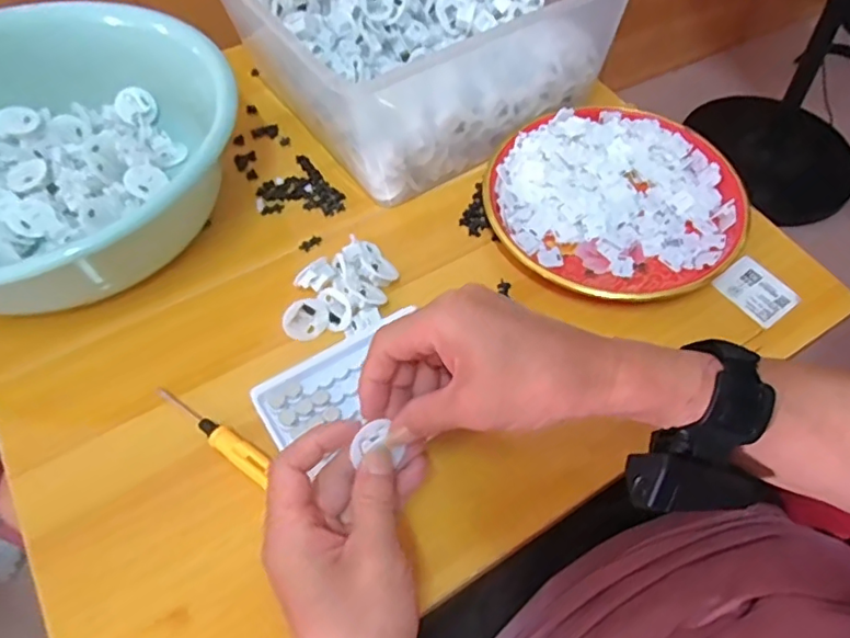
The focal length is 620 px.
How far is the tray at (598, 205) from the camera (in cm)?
55.2
